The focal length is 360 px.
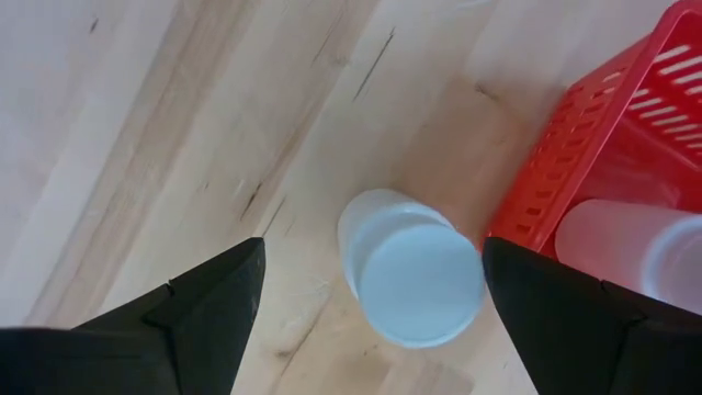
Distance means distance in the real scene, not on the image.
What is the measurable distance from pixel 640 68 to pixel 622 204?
0.208ft

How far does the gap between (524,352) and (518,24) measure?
0.465 ft

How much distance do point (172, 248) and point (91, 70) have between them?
0.272ft

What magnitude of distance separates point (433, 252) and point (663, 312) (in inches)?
1.96

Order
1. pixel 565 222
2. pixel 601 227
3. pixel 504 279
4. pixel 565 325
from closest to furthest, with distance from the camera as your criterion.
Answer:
pixel 565 325 < pixel 504 279 < pixel 601 227 < pixel 565 222

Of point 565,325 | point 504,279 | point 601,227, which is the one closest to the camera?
point 565,325

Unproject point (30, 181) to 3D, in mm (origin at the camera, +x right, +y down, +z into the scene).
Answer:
(-137, -7, 152)

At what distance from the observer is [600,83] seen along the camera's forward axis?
0.426ft

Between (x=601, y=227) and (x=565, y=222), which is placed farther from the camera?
(x=565, y=222)

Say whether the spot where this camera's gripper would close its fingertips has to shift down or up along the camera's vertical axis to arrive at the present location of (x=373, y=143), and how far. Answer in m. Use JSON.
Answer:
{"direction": "up", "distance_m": 0.043}

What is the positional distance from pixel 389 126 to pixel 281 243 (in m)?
0.073

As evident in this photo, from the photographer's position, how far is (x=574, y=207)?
0.168m

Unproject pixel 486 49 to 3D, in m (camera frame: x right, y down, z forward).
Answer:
(0.062, -0.067, 0.161)

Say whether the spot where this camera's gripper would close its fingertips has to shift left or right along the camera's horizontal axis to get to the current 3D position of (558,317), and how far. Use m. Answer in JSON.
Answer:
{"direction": "right", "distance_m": 0.034}

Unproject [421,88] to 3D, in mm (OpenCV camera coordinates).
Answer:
(33, -49, 161)

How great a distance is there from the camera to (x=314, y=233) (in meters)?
0.166

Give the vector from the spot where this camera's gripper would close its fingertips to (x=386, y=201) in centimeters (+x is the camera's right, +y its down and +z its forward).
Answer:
(0.4, -1.7, 2.8)

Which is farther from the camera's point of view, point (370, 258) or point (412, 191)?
point (412, 191)

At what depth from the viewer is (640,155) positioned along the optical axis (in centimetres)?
16.9

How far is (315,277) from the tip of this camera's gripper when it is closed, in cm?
6.7

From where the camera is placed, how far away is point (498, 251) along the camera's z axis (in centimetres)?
9.8

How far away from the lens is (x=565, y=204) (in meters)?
0.113

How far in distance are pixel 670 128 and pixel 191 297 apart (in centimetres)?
20.4

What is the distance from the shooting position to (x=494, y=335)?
17.8 centimetres

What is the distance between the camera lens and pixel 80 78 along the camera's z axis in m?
0.150

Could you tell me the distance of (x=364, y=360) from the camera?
175 mm
